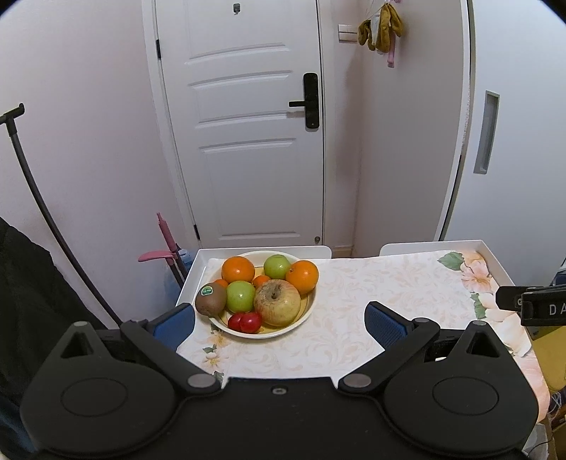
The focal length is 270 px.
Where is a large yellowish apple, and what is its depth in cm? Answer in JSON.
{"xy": [277, 301], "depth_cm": 38.2}
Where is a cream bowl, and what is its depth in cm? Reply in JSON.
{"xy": [307, 311], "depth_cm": 39.8}
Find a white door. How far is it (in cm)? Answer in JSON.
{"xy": [247, 124], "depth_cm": 118.6}
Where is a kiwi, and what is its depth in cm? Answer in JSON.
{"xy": [210, 298], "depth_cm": 38.2}
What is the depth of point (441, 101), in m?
0.46
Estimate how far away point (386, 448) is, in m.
0.04
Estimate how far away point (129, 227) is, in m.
0.96
